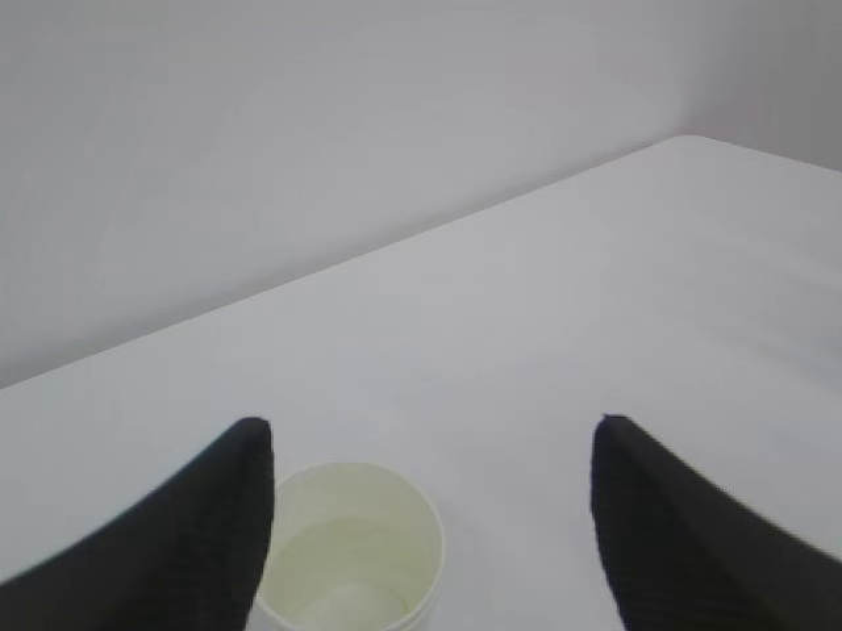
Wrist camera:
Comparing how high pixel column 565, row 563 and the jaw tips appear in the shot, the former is lower.
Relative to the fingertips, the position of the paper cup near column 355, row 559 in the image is lower.
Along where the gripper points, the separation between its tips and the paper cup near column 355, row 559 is 12.5 centimetres.
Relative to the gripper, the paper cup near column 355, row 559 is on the left.
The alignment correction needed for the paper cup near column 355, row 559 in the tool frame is 3.2 centimetres left and 14.0 centimetres down.
